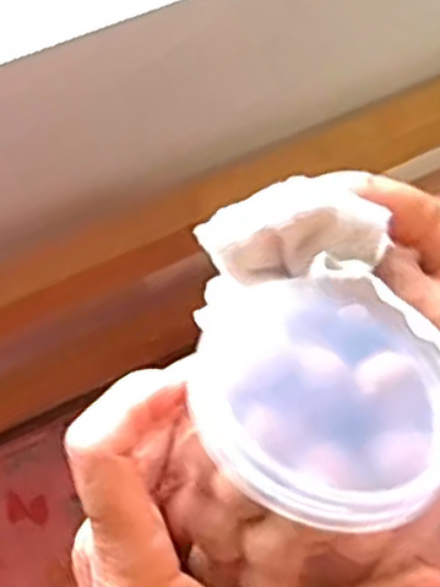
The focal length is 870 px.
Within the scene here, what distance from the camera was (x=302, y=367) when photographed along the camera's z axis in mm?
264

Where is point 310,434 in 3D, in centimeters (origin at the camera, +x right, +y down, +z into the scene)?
(2.6, 4.0, 26.3)

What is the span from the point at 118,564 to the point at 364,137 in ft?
1.23

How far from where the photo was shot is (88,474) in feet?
0.83

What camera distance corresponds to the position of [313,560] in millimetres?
260

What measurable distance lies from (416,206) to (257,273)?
5.6cm

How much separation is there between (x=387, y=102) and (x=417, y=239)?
0.29 meters

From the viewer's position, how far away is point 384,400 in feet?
0.87

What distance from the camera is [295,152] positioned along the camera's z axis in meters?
0.55

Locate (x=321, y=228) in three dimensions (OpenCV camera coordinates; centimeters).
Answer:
(3.1, -2.0, 27.3)

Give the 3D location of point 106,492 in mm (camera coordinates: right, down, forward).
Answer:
(-33, 56, 253)

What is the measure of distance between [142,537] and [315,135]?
0.35 metres

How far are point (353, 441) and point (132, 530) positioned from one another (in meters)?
0.07

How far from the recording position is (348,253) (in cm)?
27.5

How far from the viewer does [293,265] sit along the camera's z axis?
0.28 metres

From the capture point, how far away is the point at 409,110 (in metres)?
0.57

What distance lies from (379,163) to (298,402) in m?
0.34

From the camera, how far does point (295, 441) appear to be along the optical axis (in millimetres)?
263
